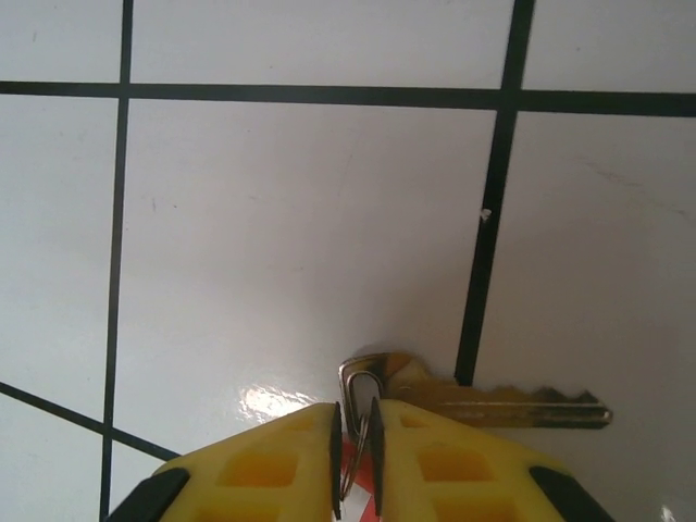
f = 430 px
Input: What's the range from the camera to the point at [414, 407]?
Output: 3in
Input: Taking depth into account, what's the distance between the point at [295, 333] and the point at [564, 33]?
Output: 3in
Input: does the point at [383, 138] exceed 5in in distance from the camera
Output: no
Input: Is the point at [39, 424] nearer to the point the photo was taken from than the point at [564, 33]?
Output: no
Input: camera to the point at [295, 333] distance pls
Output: 4in
